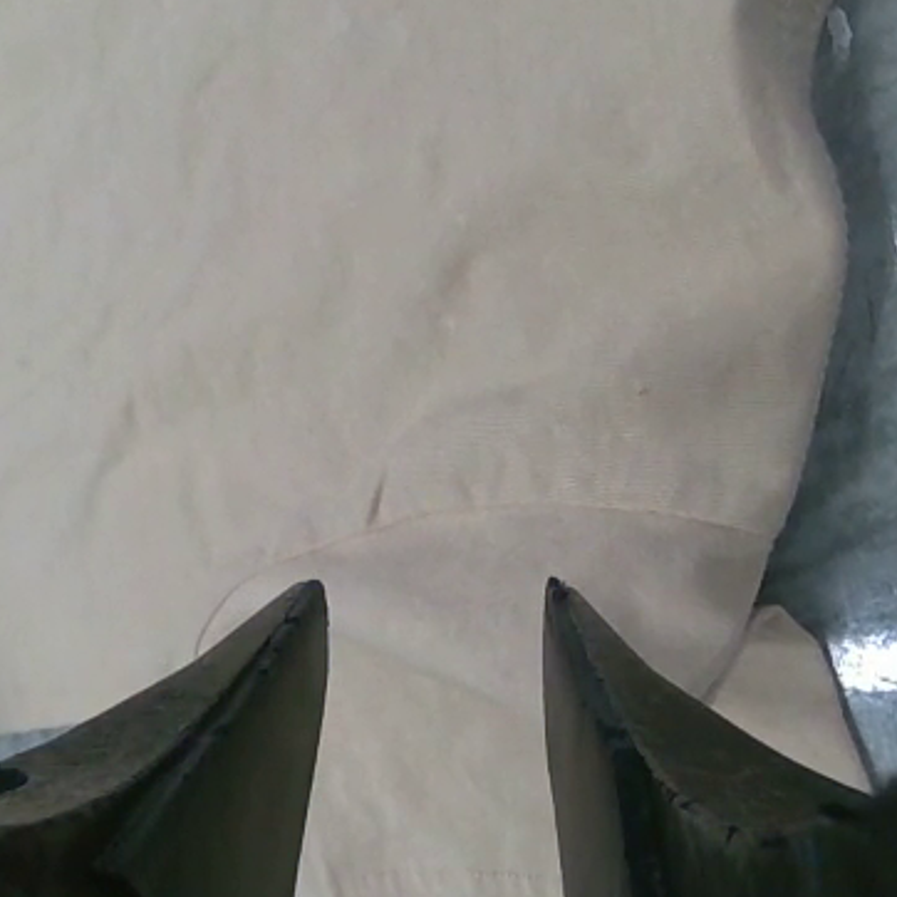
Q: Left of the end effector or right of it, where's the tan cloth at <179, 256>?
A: left
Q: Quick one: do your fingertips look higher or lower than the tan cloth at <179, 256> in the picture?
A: lower
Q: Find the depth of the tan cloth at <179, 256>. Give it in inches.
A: approximately 11.3 inches
